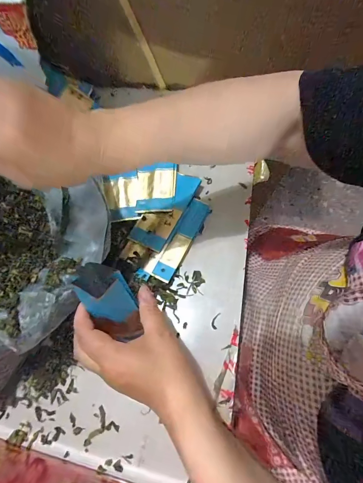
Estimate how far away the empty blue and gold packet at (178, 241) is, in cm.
38.0
